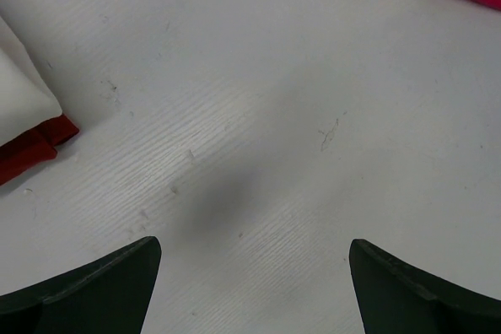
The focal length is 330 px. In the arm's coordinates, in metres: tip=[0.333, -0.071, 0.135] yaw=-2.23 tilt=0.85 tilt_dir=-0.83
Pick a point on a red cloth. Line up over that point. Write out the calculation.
Red cloth: at (32, 148)
Spot straight below the gripper: (233, 220)
Error right in the picture: about -0.130 m
Error up in the picture: about 0.051 m
Picture right, in the arm's axes = (cos(yaw), sin(yaw)) = (cos(-2.23), sin(-2.23)) = (-0.612, -0.790)
Picture up, in the arm's axes = (-sin(yaw), cos(yaw)) = (0.790, -0.612)
Move = error right * picture right + error up * picture up = -0.130 * (-0.612, -0.790) + 0.051 * (0.790, -0.612) = (0.120, 0.071) m
Goal = tip + move = (0.333, -0.071) + (0.120, 0.071) = (0.453, 0.000) m
Distance to move = sqrt(0.120^2 + 0.071^2) = 0.139 m
Lined up to begin with (within 0.02 m)? 0.139 >= 0.02, so no
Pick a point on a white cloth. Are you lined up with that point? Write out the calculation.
White cloth: at (29, 103)
Spot straight below the gripper: (233, 220)
Error right in the picture: about -0.112 m
Error up in the picture: about 0.070 m
Picture right, in the arm's axes = (cos(yaw), sin(yaw)) = (cos(-2.23), sin(-2.23)) = (-0.612, -0.790)
Picture up, in the arm's axes = (-sin(yaw), cos(yaw)) = (0.790, -0.612)
Move = error right * picture right + error up * picture up = -0.112 * (-0.612, -0.790) + 0.070 * (0.790, -0.612) = (0.124, 0.046) m
Goal = tip + move = (0.333, -0.071) + (0.124, 0.046) = (0.457, -0.025) m
Distance to move = sqrt(0.124^2 + 0.046^2) = 0.132 m
Lined up (within 0.02 m)? 0.132 >= 0.02, so no
